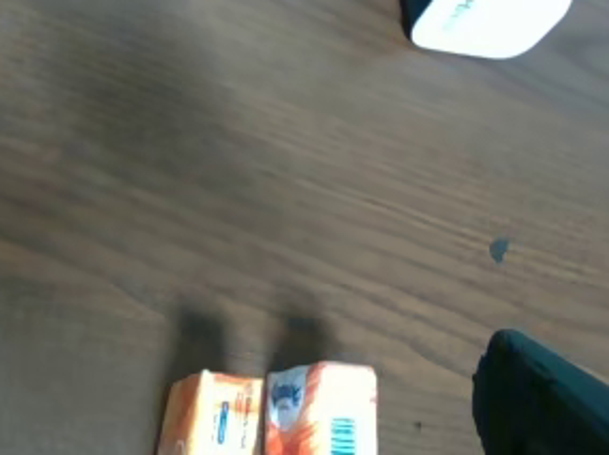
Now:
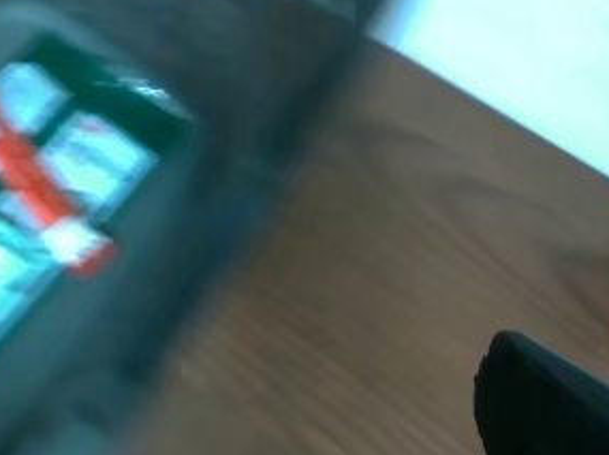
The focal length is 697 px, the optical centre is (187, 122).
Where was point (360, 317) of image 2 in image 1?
[42, 67]
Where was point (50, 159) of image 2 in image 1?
out of view
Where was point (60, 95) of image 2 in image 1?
out of view
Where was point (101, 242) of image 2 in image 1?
out of view
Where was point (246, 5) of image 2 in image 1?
out of view
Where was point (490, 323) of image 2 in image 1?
[235, 39]
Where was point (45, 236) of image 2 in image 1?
out of view
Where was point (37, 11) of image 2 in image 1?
out of view
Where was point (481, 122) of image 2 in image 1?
out of view
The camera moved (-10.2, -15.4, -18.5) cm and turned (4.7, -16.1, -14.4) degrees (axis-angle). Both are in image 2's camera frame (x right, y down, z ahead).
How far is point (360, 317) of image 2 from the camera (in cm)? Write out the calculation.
Match in image 1: (42, 67)
Lens distortion: small
Without the rotation = (42, 67) rotated by (-4.7, 16.1, 14.4) degrees = (249, 115)
Shift in y = 115 - 317 = -202 px
Pixels from centre = 115 - 122 = -7 px
Depth = (focal length * move down - pixels from centre * move ahead) / shift = (697 * (-15.4) - (-7) * (-18.5)) / (-202) = (-10733.8 - 129.5) / (-202) = -10863.3 / (-202) = 53.8 cm
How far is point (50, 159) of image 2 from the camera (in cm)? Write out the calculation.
Match in image 1: out of view, so can't triangulate
Depth by eye ~ 50.4 cm
